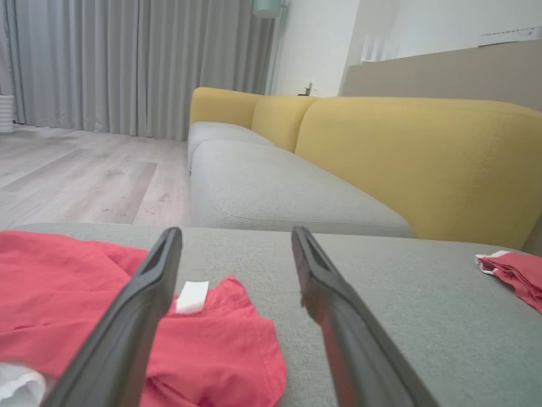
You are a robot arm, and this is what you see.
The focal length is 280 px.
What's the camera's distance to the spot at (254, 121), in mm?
It's about 2712mm away.
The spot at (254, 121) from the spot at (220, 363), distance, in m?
Straight line: 2.686m.
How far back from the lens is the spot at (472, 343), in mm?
Estimated at 288mm.
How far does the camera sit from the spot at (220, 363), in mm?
190mm from the camera.
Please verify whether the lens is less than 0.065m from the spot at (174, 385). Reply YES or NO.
NO.
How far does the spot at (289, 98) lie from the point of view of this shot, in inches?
That's 77.7in.
